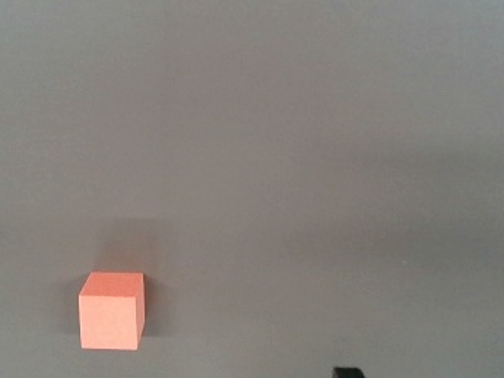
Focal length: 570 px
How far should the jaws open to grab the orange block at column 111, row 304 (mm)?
The orange block at column 111, row 304: about 67mm.

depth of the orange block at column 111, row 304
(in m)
0.587m, roughly.

